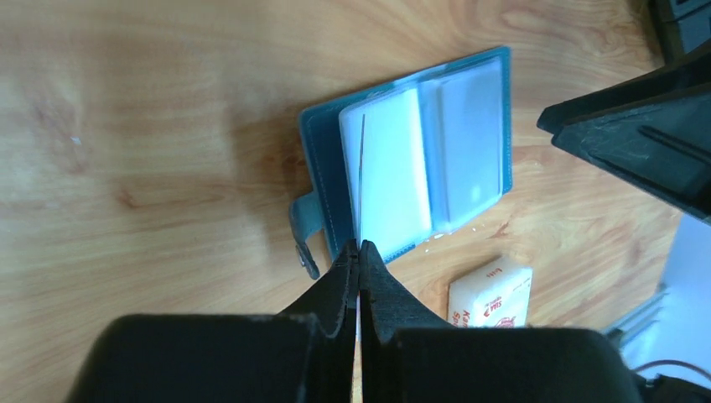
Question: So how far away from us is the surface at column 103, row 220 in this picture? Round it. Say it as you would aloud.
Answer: fourteen centimetres

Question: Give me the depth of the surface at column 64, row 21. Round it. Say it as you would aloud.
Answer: twelve centimetres

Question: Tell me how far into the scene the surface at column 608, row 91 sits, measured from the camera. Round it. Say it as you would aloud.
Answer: twenty-one centimetres

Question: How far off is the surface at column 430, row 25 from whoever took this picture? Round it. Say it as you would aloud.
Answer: twenty centimetres

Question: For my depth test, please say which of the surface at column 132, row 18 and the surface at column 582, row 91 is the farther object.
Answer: the surface at column 582, row 91

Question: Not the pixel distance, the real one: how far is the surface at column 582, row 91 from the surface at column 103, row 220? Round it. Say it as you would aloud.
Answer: thirty-five centimetres

